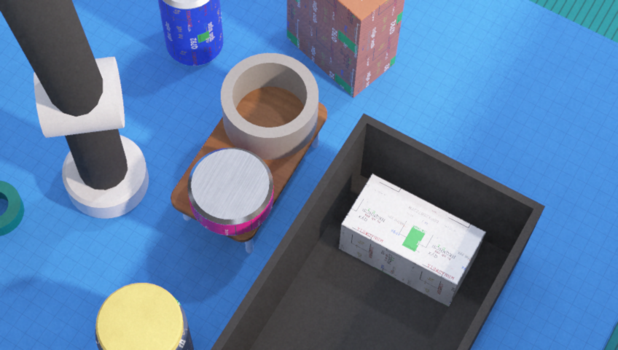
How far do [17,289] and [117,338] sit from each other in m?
0.187

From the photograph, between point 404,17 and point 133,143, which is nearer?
point 133,143

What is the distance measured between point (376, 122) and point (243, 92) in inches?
6.15

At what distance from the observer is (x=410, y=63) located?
1302 millimetres

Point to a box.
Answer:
[410,239]

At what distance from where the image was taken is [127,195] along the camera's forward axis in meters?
1.186

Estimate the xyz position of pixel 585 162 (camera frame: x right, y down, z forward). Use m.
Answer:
(0.304, -0.013, 1.249)

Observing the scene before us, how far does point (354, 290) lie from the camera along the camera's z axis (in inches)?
46.31

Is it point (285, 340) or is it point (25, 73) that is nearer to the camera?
point (285, 340)

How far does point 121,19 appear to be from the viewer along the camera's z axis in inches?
52.06

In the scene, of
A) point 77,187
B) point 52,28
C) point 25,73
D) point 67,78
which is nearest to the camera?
point 52,28

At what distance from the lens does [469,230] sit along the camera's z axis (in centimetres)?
113.7

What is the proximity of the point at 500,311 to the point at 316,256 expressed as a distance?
198mm

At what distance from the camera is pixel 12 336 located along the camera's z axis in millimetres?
1152

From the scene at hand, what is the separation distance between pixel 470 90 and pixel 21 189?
509 mm

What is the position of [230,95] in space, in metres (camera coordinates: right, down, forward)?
(-0.079, -0.081, 1.153)

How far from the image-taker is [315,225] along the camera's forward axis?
3.764ft

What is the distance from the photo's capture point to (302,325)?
1.159m
